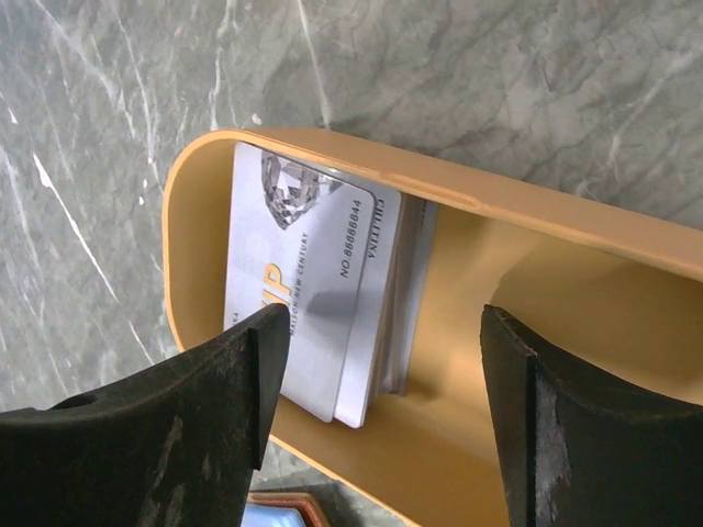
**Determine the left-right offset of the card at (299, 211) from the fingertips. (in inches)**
Should be 1.0 inches to the left.

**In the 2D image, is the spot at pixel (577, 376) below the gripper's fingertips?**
Yes.

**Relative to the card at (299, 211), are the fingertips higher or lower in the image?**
The fingertips are lower in the image.

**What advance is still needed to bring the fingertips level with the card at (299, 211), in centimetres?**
Approximately 2.3 centimetres.

